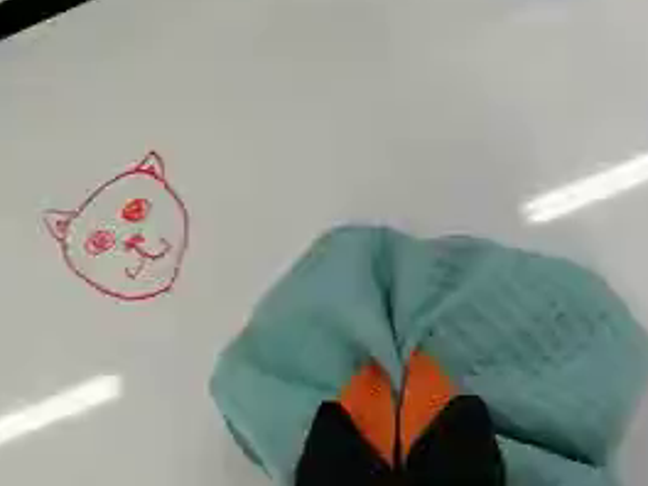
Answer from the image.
(1) To slide the green towel near (526, 330) toward the centre of the photo, which side of it should you push on, left or right?
Solution: Right.
(2) Suppose the picture is rotated 270 degrees clockwise. Is the red cat-face drawing then in the top or bottom half?
Solution: Bottom.
(3) Tapping the green towel near (526, 330) on its left edge sends it which way, toward the centre or away from the centre of the image?
Solution: Away from the centre.
